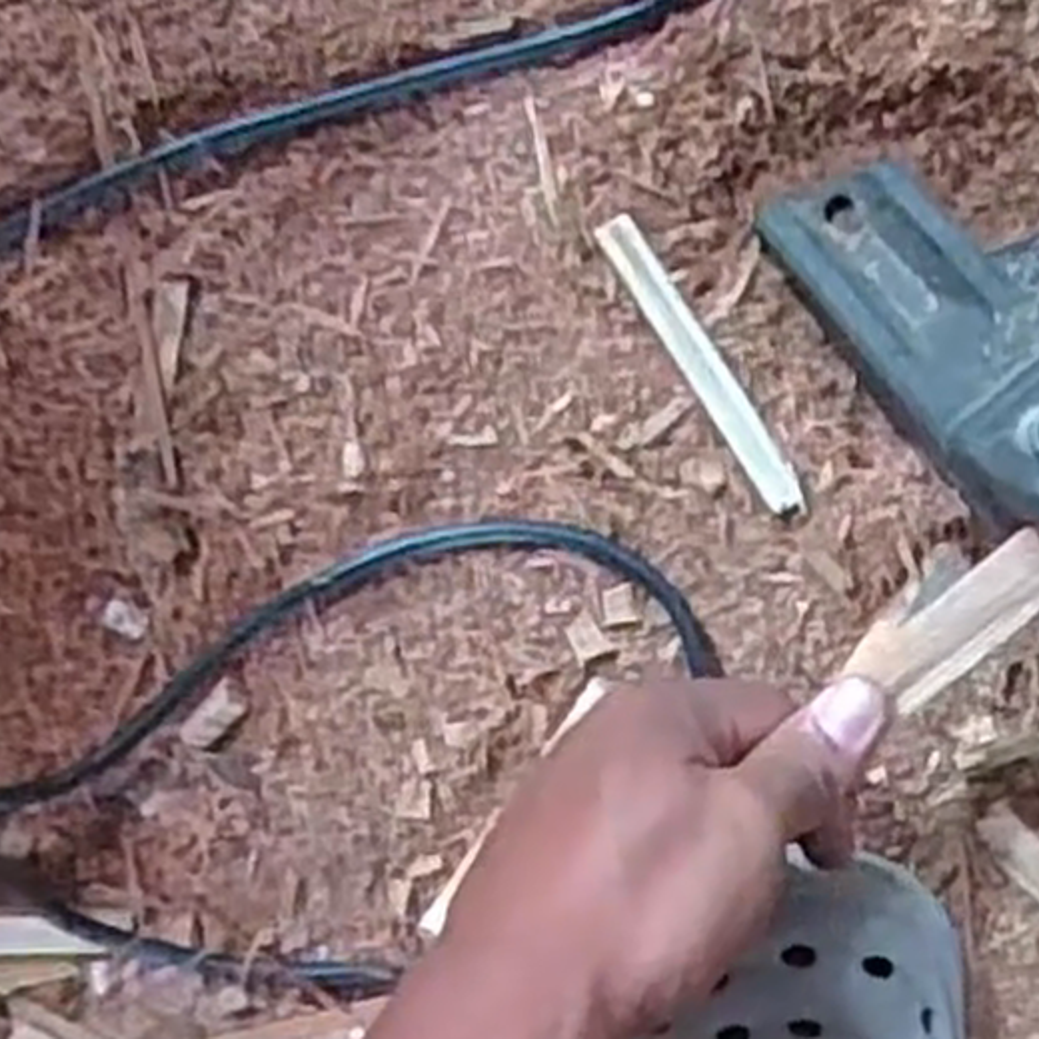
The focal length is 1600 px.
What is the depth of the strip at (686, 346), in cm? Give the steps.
Edges: (607, 219), (798, 514)
Real size: about 11.3 cm
Size in the image = sqrt((798 - 607)^2 + (514 - 219)^2) = 351 px
Distance from the camera = focal length * real size / size in the image = 1600 * 11.3 / 351 = 51.5 cm
